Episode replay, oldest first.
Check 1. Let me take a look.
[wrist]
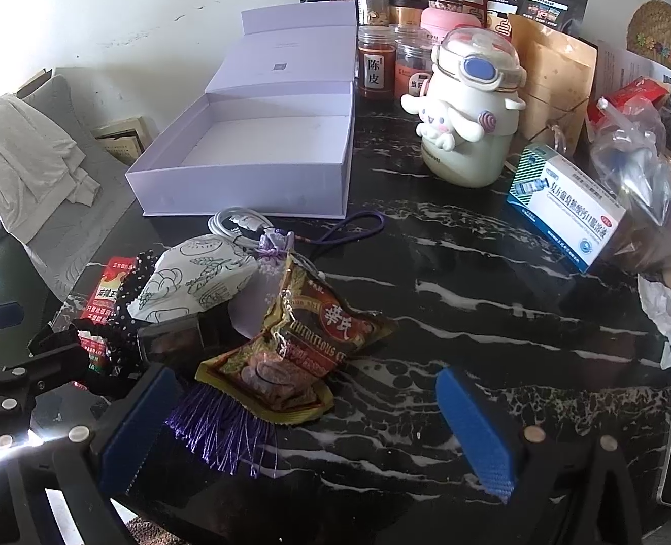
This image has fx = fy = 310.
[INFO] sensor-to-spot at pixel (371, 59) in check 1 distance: 408 mm
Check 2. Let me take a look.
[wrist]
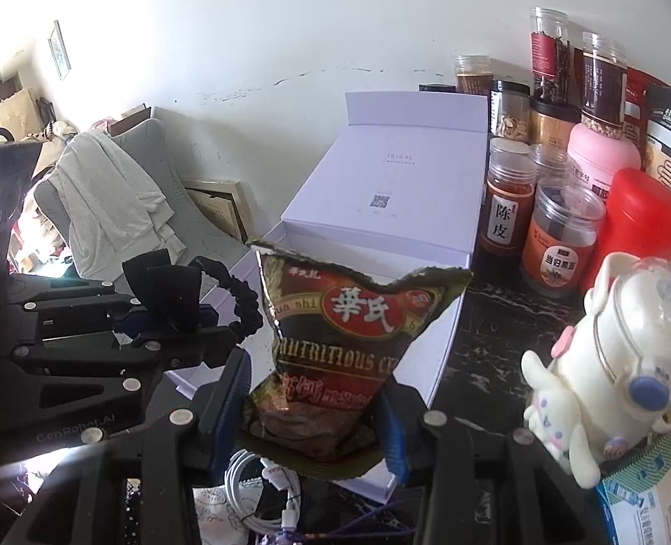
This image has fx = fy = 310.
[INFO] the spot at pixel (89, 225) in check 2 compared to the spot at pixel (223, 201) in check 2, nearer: the spot at pixel (89, 225) in check 2
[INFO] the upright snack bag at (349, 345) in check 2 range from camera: 94 mm
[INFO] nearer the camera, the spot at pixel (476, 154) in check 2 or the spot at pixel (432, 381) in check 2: the spot at pixel (432, 381) in check 2
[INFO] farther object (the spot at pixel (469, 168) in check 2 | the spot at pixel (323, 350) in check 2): the spot at pixel (469, 168) in check 2
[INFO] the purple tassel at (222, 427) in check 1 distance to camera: 169 mm
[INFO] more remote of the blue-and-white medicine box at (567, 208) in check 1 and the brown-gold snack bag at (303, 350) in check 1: the blue-and-white medicine box
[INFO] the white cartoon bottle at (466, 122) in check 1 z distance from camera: 227 mm
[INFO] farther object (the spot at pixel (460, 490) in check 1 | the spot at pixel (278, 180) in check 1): the spot at pixel (278, 180) in check 1
